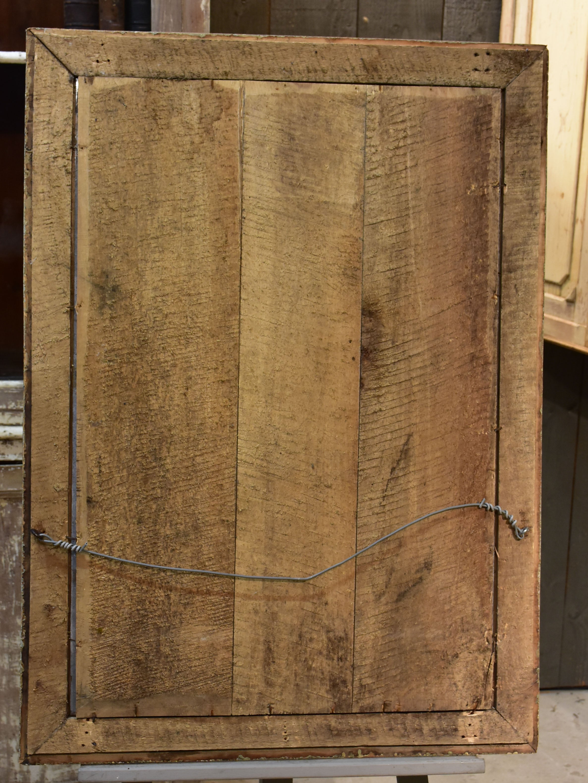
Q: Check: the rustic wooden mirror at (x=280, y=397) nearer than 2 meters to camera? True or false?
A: true
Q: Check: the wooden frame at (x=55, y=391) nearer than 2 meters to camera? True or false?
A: true
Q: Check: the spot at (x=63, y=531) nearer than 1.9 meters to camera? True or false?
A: true
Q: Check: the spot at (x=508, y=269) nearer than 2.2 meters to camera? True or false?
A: true
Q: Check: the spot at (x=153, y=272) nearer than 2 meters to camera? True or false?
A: true
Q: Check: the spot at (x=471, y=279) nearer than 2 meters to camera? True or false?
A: true
